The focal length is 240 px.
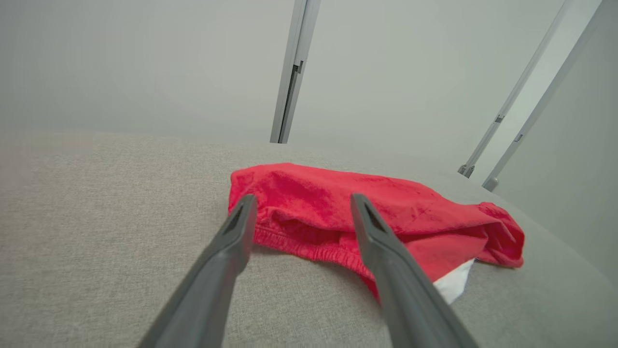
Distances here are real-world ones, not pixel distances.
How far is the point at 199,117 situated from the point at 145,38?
17.9 cm

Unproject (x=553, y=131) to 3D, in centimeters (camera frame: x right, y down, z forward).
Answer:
(76.4, -11.6, 68.9)

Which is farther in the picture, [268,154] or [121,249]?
[268,154]

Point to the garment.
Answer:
[386,212]

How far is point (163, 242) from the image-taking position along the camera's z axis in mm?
189

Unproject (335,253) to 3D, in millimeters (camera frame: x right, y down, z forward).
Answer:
(26, 77, 214)

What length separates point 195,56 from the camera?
1.572 feet

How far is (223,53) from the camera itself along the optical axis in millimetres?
495

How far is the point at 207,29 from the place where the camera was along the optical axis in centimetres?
46.2

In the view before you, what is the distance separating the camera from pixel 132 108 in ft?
1.586

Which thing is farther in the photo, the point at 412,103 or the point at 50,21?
the point at 412,103

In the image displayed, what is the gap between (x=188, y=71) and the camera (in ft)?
1.602

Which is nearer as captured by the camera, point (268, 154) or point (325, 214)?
point (325, 214)

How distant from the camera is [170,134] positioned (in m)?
0.540

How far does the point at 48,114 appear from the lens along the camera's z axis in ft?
1.417

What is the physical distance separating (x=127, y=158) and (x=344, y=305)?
0.276 meters

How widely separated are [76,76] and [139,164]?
0.335 meters

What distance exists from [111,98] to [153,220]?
0.409 m
